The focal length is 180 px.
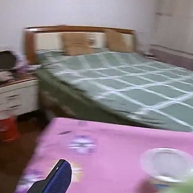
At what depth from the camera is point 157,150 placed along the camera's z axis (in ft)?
1.08

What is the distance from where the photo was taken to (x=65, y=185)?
102mm

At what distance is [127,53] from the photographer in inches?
103.04

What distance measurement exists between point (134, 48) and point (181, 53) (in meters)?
0.87

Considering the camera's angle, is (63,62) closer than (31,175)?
No

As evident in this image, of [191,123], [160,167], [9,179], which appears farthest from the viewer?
[9,179]

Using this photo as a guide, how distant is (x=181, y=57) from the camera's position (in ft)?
9.92

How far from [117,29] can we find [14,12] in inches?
65.51

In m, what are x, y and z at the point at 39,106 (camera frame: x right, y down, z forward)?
(-0.644, 0.098, 1.977)

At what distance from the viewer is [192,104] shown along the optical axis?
3.683 feet

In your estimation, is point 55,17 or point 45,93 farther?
point 55,17

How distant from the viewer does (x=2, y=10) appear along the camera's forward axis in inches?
68.23

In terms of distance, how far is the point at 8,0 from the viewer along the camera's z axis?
173.9cm

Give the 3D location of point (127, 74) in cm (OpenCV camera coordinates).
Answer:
(30.8, -22.0, 180.5)

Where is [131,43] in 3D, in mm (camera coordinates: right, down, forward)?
(579, -928, 3053)

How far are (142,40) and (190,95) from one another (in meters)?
2.26

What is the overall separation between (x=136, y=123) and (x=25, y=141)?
121.9 cm

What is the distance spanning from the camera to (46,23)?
2149 mm

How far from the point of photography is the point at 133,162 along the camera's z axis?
1.173 ft

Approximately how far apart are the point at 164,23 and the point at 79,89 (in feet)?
8.77

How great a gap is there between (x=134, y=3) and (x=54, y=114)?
2.37 m

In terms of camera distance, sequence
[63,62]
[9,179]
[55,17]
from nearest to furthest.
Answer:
[9,179] < [63,62] < [55,17]

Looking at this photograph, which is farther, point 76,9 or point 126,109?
point 76,9
